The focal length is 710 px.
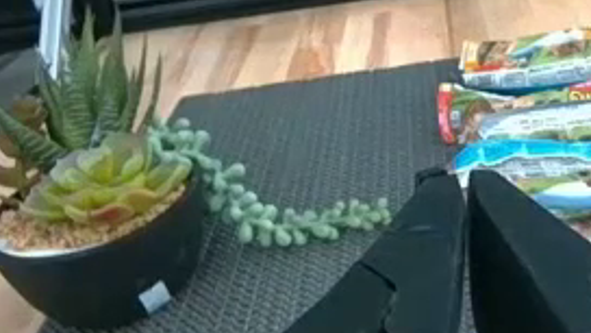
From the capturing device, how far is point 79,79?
37.6 cm

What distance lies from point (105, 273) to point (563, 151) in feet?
0.769

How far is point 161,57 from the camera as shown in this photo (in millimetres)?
702

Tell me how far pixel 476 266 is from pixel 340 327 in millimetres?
35

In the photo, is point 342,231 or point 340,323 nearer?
point 340,323

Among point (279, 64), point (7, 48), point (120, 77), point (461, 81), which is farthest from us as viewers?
point (7, 48)

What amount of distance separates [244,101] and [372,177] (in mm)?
175

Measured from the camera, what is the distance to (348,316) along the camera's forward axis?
65mm

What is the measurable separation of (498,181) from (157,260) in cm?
26.7

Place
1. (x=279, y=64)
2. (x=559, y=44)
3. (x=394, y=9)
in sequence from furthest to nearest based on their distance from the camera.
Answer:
(x=394, y=9), (x=279, y=64), (x=559, y=44)

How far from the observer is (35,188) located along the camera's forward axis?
353mm

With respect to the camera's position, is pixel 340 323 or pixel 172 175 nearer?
pixel 340 323

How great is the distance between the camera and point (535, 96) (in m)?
0.430

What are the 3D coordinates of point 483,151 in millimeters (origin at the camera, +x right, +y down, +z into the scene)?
(104, -8, 381)

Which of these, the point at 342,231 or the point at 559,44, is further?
the point at 559,44

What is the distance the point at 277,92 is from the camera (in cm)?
57.3

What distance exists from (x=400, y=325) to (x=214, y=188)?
1.067 feet

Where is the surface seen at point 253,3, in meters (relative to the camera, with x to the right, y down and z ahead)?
(-0.043, -0.175, 0.760)

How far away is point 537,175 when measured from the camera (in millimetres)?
353

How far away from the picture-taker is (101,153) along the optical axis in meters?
0.351

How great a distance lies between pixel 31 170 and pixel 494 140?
0.237 metres

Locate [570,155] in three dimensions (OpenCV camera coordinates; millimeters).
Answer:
(146, -5, 362)

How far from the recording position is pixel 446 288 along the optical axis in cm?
6.9
